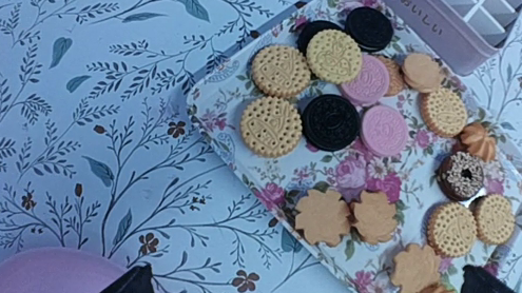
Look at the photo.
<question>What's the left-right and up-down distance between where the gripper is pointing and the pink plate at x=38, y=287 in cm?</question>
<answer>19.1 cm to the left; 10.8 cm down.</answer>
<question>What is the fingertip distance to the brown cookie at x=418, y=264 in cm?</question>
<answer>19.6 cm.</answer>
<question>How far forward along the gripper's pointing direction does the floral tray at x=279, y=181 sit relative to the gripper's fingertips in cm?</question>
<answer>15.5 cm.</answer>
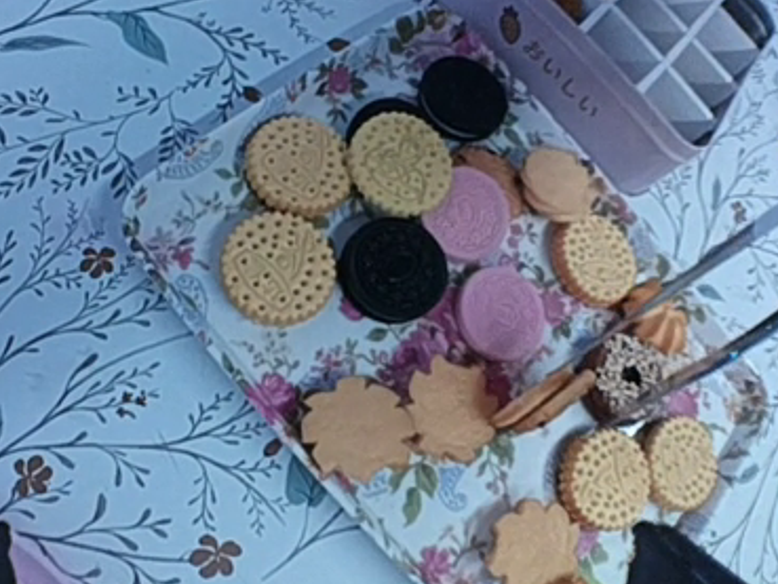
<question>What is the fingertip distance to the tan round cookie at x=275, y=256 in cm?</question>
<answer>20.0 cm.</answer>
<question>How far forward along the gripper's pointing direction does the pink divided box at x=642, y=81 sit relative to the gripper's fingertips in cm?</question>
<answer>27.4 cm.</answer>
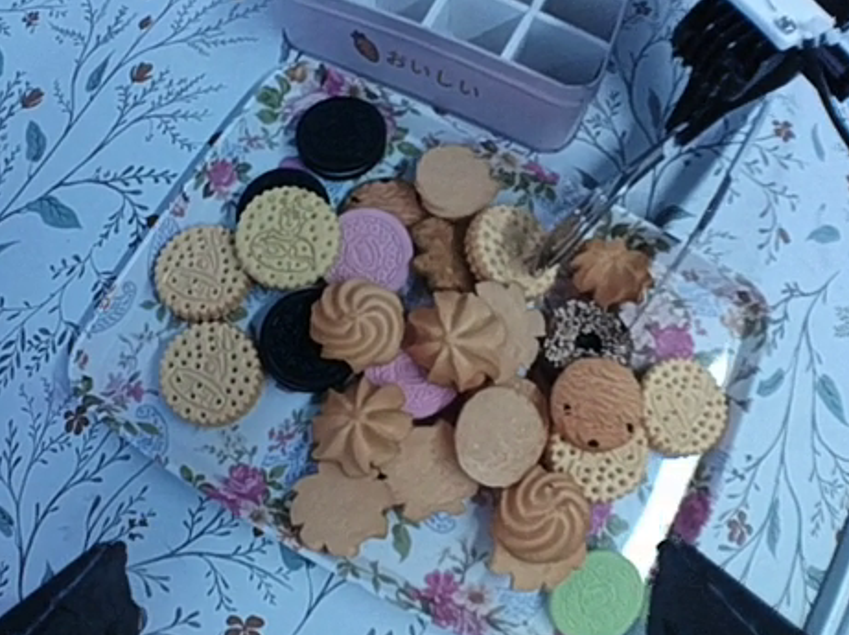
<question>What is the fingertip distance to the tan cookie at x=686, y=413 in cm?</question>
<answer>22.0 cm.</answer>
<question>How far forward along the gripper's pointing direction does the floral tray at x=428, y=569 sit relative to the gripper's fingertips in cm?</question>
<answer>10.8 cm.</answer>
